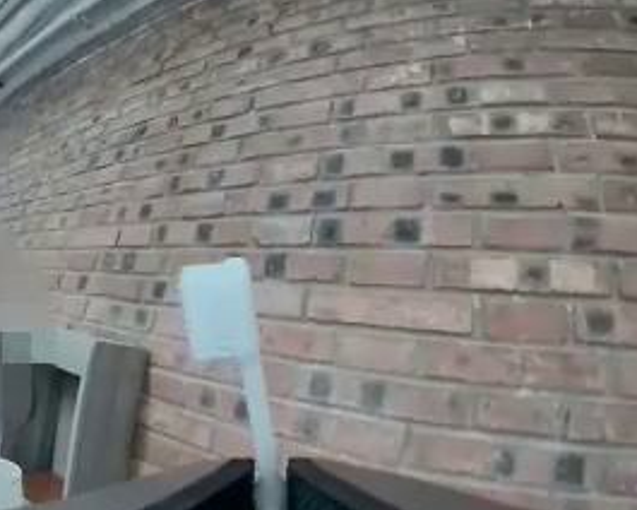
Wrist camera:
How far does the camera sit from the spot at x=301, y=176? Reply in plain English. Its depth is about 61.0 cm.
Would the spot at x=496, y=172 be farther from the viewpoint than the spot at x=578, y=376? Yes
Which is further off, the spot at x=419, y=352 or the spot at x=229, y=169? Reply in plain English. The spot at x=229, y=169 is the more distant one.
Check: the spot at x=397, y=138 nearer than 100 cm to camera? Yes
